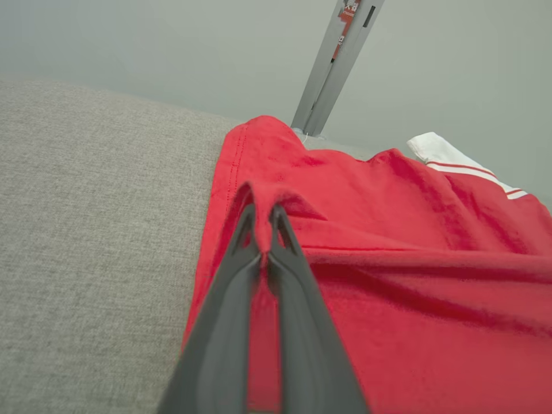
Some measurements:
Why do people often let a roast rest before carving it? Resting helps the meat hold on to its juices when it is cut.
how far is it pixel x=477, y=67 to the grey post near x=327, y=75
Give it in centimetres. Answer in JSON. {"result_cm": 32}
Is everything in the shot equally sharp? No, the gripper fingers close to the camera are blurred, while the fabric further back is clearer.
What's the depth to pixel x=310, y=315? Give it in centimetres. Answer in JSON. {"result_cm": 7}
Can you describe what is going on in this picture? A gripper with two dark fingers is pinching a fold of cloth on a grey textured surface, with a plain wall and a metal post behind.
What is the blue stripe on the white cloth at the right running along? The stripes on the white cloth are red, not blue, and they run along near its edge.
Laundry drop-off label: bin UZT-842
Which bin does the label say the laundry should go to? Bin UZT-842
